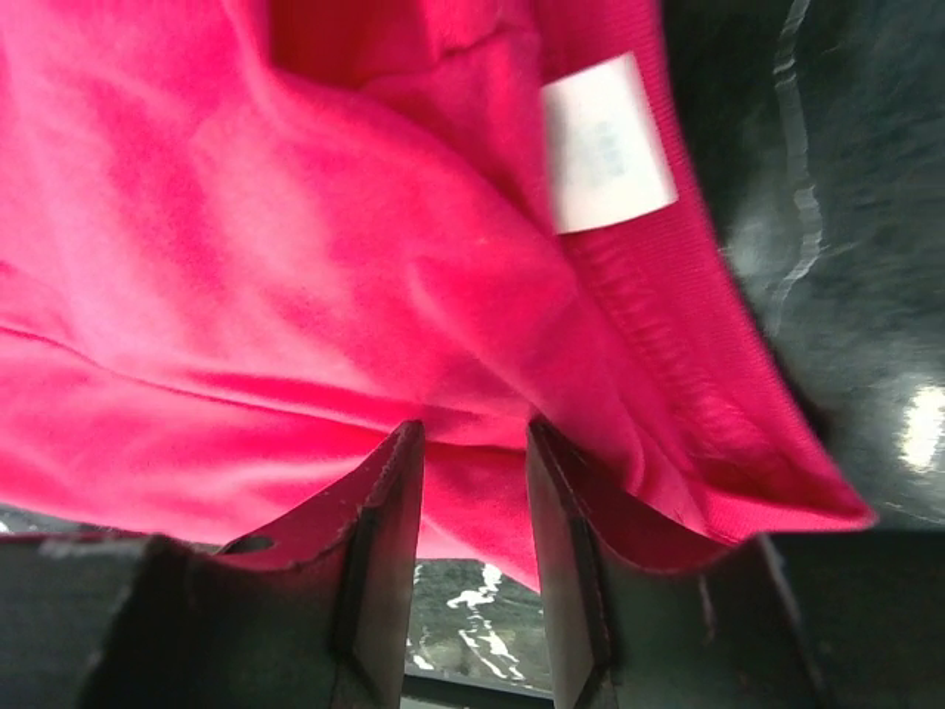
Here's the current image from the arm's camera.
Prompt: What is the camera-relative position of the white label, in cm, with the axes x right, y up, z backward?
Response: (2.3, 3.8, -10.2)

